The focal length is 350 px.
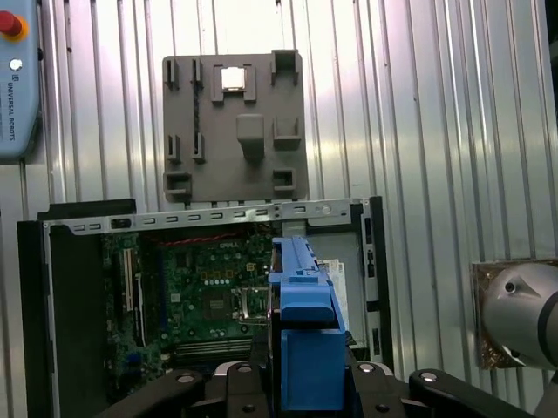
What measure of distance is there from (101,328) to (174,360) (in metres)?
0.109

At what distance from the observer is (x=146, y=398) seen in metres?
0.098

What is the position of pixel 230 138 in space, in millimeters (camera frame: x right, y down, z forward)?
(-68, -109, 510)

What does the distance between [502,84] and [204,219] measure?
0.513 m

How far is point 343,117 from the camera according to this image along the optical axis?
52.6cm

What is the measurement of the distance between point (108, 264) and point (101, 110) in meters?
0.231

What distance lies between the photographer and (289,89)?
1.692ft

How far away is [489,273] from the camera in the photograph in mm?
513

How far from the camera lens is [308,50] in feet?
1.731

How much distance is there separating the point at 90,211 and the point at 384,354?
1.103ft

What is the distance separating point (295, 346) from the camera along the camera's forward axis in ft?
0.369

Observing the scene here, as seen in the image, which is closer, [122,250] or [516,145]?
[122,250]

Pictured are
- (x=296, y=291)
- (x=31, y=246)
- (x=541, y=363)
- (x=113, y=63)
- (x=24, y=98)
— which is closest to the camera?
(x=296, y=291)

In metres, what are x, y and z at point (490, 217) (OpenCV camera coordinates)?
(0.329, 0.007, 0.529)

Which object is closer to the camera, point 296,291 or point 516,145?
point 296,291

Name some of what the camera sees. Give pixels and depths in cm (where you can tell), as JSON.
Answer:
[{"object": "grey fixture plate", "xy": [234, 131]}, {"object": "pendant", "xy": [18, 78], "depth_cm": 47.3}]

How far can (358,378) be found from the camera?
0.107m

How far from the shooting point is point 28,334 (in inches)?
12.98
